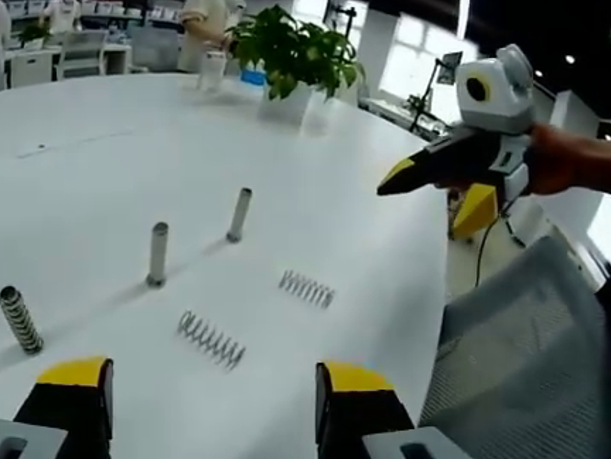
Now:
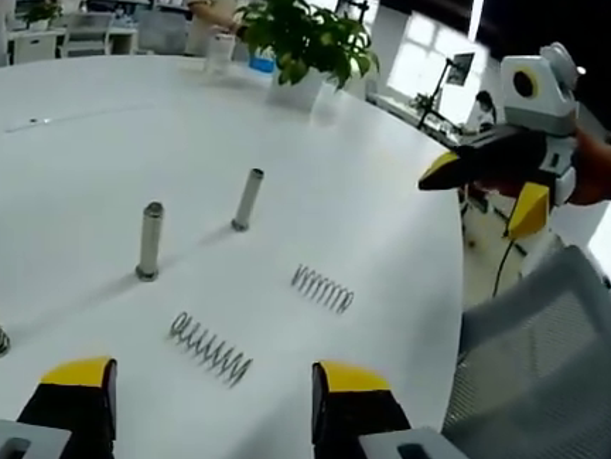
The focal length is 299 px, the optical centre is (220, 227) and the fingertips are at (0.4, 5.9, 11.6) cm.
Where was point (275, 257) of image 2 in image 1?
[266, 265]
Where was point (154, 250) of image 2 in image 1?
[162, 261]
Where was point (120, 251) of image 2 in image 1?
[131, 264]
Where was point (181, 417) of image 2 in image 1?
[189, 409]
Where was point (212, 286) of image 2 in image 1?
[212, 290]
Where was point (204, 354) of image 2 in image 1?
[206, 345]
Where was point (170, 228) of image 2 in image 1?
[174, 243]
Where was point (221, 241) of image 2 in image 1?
[218, 252]
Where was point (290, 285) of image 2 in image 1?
[278, 287]
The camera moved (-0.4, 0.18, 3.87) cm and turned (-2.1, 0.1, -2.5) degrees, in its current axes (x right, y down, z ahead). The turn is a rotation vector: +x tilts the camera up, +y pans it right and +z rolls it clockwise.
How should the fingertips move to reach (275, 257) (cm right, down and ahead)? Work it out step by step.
Match in image 1: (266, 265)
Lens distortion: small
Without the rotation = (266, 265) rotated by (2.1, -0.1, 2.5) degrees = (264, 256)
Disparity in x = 264 − 275 = -11 px
Pixels from centre = 264 − 220 = 44 px
Depth = (focal length × move right − pixels from centre × move ahead) / disparity = (299 × (-0.4) − 44 × 3.87) / (-11) = (-119.6 − 170.28) / (-11) = -289.88 / (-11) = 26.4 cm
Right of the camera = (x − centre x) × depth / focal length = (275 − 220) × 26.4 / 299 = 4.9 cm
Down from the camera = (y − centre y) × depth / focal length = (257 − 227) × 26.4 / 299 = 2.6 cm
Offset = (right, down, depth) − fingertips = (4.9, 2.6, 26.4) − (0.4, 5.9, 11.6) = (4.5, -3.3, 14.8) cm
If I closed now, would that point be between the fingertips? no
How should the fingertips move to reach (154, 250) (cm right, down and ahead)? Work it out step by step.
Match in image 1: (162, 261)
Lens distortion: small
Without the rotation = (162, 261) rotated by (2.1, -0.1, 2.5) degrees = (160, 247)
Disparity in x = 160 − 154 = 6 px, too small to triangulate
Depth by eye ≈ 18.9 cm
Right of the camera = (x − centre x) × depth / focal length = (154 − 220) × 18.9 / 299 = -4.2 cm
Down from the camera = (y − centre y) × depth / focal length = (250 − 227) × 18.9 / 299 = 1.5 cm
Offset = (right, down, depth) − fingertips = (-4.2, 1.5, 18.9) − (0.4, 5.9, 11.6) = (-4.6, -4.4, 7.3) cm
If I closed now, would that point be between the fingertips? no
